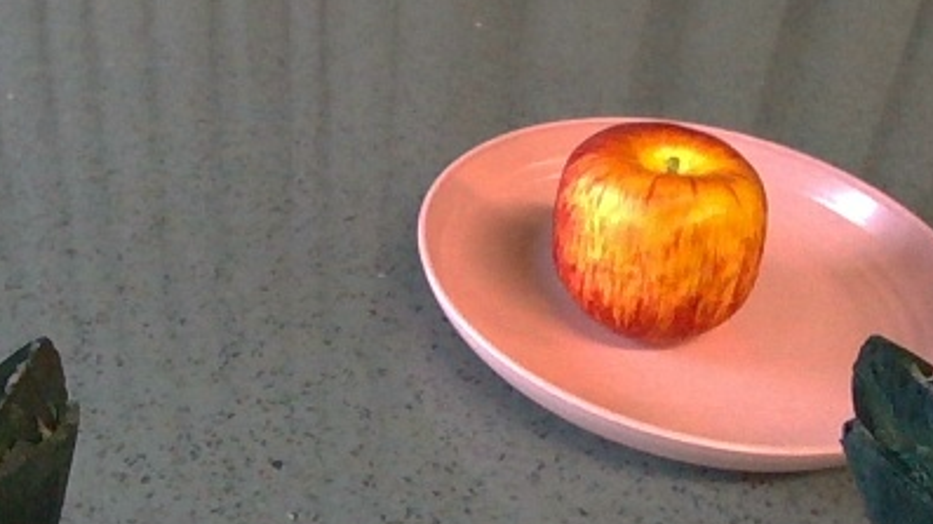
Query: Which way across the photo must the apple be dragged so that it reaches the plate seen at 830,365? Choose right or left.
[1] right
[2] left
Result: [1] right
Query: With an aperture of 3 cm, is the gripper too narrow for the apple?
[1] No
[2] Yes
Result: [2] Yes
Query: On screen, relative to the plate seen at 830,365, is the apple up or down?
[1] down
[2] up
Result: [2] up
